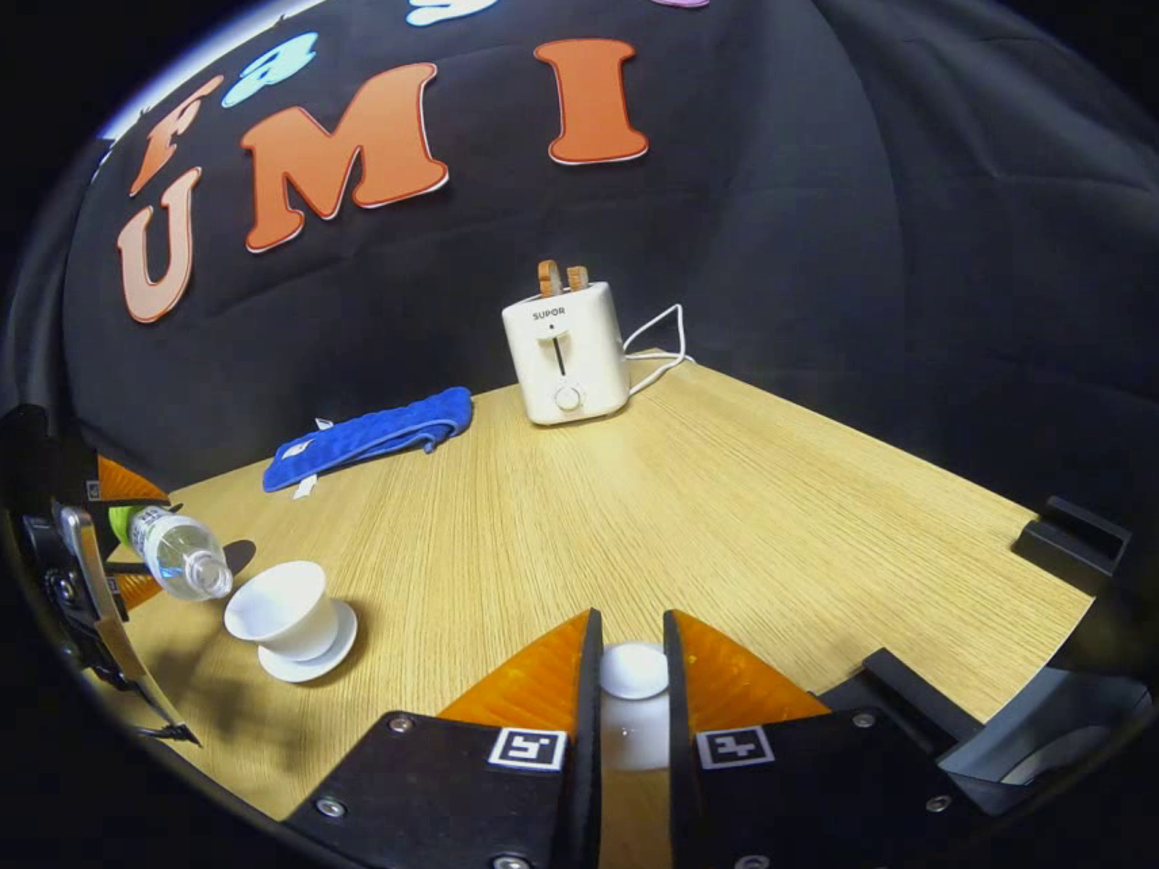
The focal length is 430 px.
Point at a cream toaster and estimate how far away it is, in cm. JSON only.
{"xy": [566, 351], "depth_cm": 52.2}
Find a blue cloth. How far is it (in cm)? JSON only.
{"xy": [367, 433], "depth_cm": 58.4}
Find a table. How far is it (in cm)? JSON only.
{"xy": [704, 497], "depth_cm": 31.9}
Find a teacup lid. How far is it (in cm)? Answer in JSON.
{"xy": [632, 674], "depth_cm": 10.7}
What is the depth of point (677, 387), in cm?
63.1
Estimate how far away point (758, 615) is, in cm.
19.2
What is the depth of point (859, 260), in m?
0.642
